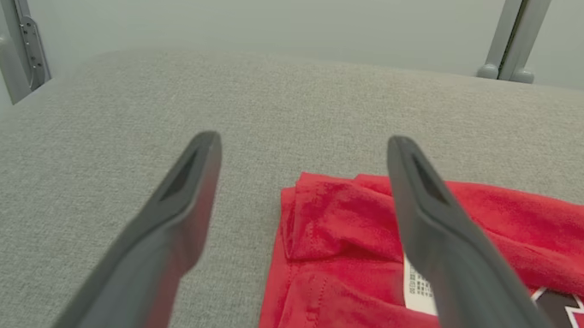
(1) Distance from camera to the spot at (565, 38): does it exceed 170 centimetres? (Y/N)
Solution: N
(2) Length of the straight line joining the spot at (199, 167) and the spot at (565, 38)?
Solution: 91.9 centimetres
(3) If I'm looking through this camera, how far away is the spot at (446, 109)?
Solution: 39.7 centimetres
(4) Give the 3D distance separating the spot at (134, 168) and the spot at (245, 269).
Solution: 12.3 centimetres
